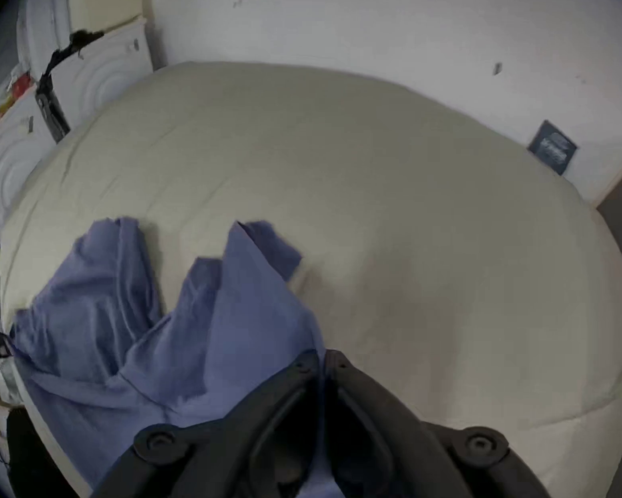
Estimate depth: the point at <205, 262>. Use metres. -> Roughly 0.212 metres.
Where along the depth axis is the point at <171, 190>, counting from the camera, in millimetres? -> Close to 272 millimetres.
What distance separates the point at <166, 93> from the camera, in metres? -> 0.513 metres, roughly.
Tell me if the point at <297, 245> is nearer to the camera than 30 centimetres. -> Yes
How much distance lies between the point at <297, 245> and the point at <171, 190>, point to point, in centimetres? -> Estimated: 20.1 centimetres.
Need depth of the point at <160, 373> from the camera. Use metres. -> The camera is 0.157 metres from the point at <160, 373>.
